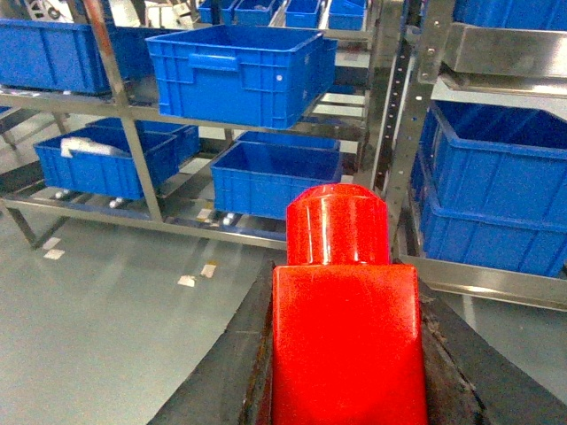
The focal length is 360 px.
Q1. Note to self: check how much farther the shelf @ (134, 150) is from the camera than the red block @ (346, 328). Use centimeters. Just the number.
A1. 94.8

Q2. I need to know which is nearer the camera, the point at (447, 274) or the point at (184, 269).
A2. point at (447, 274)

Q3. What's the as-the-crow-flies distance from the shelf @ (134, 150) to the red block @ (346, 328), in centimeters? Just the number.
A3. 107.7

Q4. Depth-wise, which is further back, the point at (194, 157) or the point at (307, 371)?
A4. point at (194, 157)

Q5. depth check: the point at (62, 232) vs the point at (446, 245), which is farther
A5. point at (62, 232)

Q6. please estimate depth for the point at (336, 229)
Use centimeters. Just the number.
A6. 8.1

